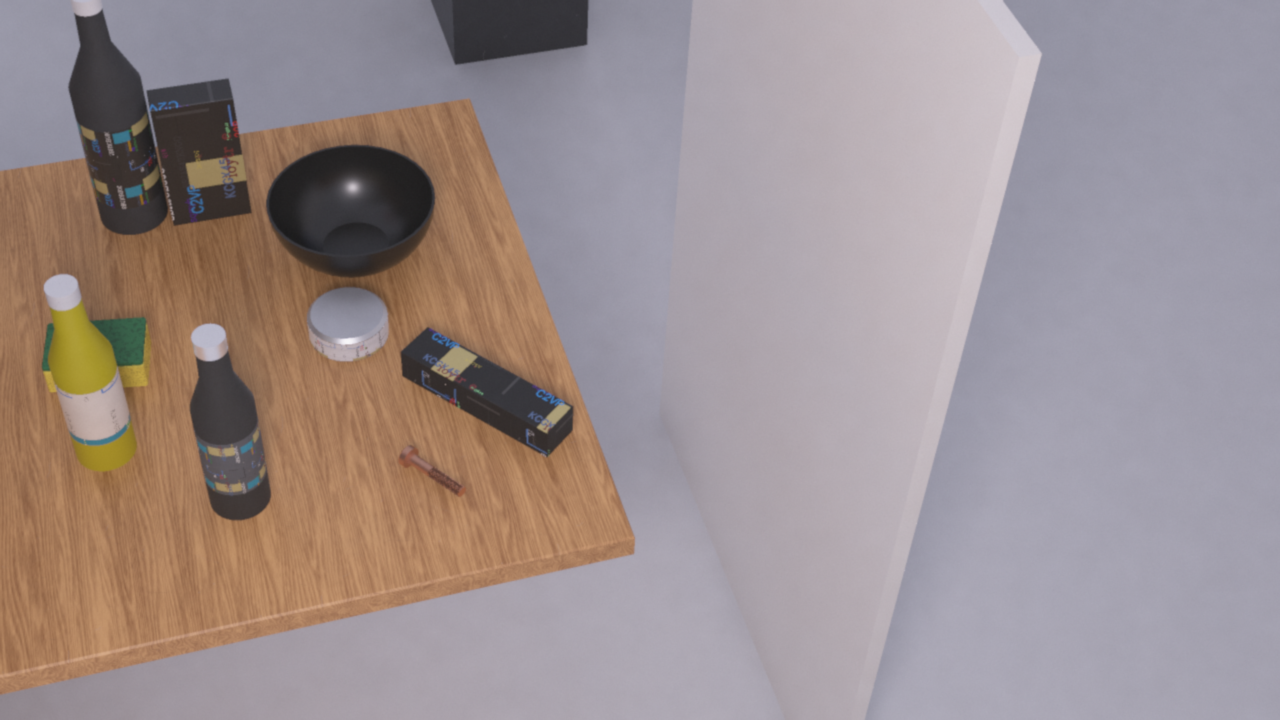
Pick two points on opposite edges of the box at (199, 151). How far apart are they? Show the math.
Actual size ≈ 8.7 cm
Opposite edges: (160, 158), (240, 144)
Size in the image = √((240 − 160)² + (158 − 144)²) = 81 px
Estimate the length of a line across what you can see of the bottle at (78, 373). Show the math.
Actual size ≈ 5.8 cm
Opposite edges: (54, 381), (115, 363)
Size in the image = √((115 − 54)² + (381 − 363)²) = 64 px
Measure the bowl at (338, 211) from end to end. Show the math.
Actual size ≈ 18.3 cm
Opposite edges: (267, 211), (433, 211)
Size in the image = 433 − 267 = 166 px
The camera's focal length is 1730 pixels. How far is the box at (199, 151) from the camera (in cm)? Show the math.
Depth = focal length × actual size ÷ size in the image = 1730 × 8.7 ÷ 81 = 185.8 cm
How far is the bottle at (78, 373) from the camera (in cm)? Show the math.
Depth = focal length × actual size ÷ size in the image = 1730 × 5.8 ÷ 64 = 156.8 cm
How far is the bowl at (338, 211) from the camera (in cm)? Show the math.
Depth = focal length × actual size ÷ size in the image = 1730 × 18.3 ÷ 166 = 190.7 cm
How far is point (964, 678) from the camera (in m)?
2.427
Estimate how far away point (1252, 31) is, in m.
3.511
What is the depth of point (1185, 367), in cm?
285.9
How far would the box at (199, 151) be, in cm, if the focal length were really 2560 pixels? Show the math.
Depth = focal length × actual size ÷ size in the image = 2560 × 8.7 ÷ 81 = 275.0 cm
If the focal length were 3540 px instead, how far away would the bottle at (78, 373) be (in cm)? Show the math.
Depth = focal length × actual size ÷ size in the image = 3540 × 5.8 ÷ 64 = 320.8 cm
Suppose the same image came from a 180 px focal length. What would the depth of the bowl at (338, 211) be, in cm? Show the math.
Depth = focal length × actual size ÷ size in the image = 180 × 18.3 ÷ 166 = 19.8 cm
